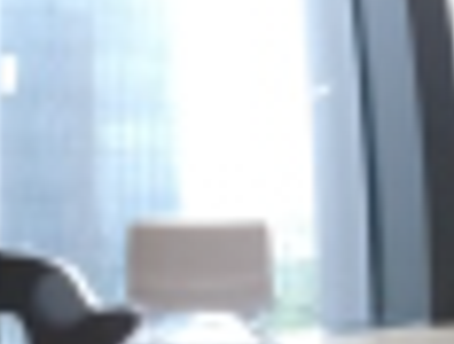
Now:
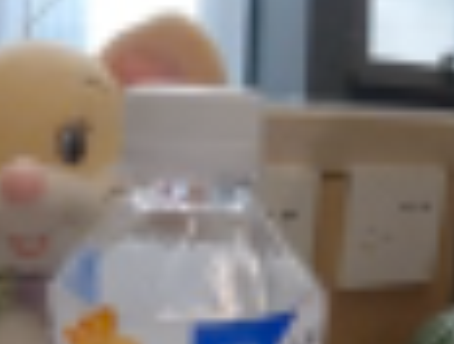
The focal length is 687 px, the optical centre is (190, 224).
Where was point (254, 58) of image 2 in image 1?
[379, 285]
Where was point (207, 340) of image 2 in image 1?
moved
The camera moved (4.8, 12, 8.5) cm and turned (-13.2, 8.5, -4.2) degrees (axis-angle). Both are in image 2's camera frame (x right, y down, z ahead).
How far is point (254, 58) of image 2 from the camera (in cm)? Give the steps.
Match in image 1: (379, 285)
Lens distortion: too large to triangulate
Depth by eye ~ 112.1 cm
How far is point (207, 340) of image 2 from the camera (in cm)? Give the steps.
Match in image 1: it moved, so can't triangulate
Depth by eye ~ 12.9 cm
